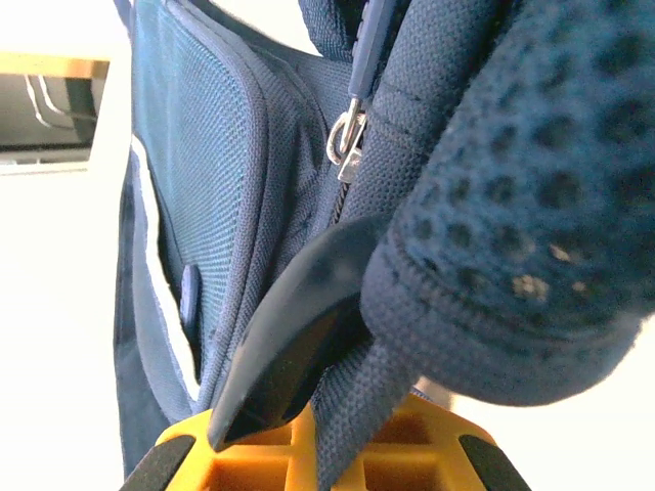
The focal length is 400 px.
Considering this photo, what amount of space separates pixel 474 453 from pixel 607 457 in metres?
0.11

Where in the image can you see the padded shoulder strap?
(532,205)

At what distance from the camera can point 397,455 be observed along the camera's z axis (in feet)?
0.19

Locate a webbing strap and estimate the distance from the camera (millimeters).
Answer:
(343, 410), 57 millimeters

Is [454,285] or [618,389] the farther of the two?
[618,389]

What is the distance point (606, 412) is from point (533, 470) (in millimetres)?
42

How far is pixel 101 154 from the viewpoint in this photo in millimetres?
618

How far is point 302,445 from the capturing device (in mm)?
61

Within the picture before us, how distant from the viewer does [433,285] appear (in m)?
0.05

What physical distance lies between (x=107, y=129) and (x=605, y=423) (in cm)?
62.4

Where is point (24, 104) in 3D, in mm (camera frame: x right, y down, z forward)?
(-1800, -827, 2389)

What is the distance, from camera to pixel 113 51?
59.3 cm

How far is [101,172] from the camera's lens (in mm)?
642

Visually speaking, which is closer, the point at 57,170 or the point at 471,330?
the point at 471,330

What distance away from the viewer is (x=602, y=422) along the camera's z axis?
0.13 meters

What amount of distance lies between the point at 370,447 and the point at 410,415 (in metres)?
0.01

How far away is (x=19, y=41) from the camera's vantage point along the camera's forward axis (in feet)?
1.70

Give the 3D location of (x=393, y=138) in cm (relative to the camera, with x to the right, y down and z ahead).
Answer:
(1.1, -1.7, 6.6)

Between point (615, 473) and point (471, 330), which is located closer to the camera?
point (471, 330)
